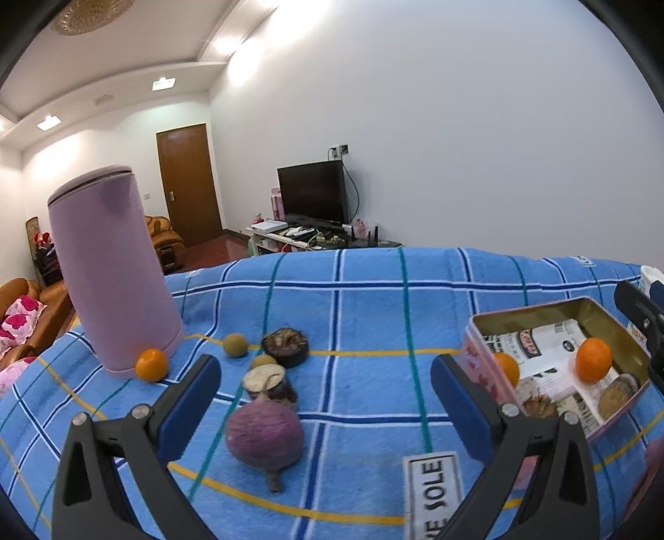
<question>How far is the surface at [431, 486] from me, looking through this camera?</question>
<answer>11.1 cm.</answer>
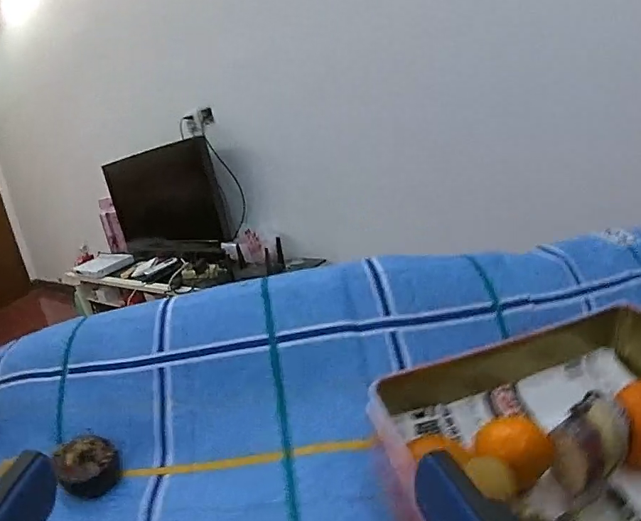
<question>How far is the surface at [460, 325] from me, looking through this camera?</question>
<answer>28.0 cm.</answer>
